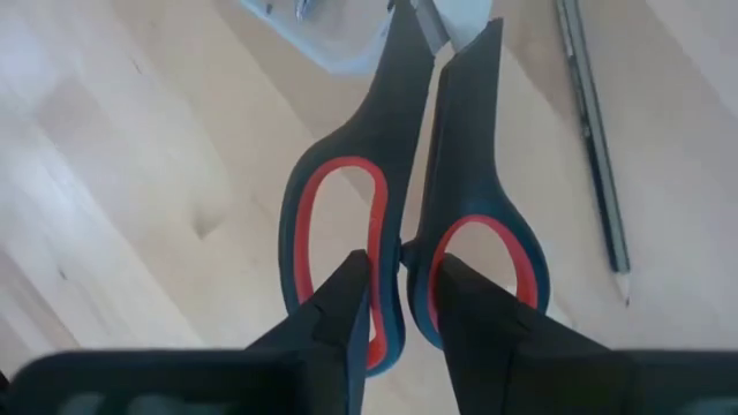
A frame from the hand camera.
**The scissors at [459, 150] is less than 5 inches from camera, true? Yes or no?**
Yes

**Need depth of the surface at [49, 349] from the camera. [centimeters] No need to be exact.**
It's roughly 28 centimeters from the lens.

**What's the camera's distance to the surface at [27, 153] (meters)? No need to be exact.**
Around 0.24 meters.

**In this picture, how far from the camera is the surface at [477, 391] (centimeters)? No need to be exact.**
Somewhere near 7 centimeters.

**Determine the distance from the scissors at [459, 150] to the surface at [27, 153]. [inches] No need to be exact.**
Around 11 inches.

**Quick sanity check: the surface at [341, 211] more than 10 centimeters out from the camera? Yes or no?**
Yes

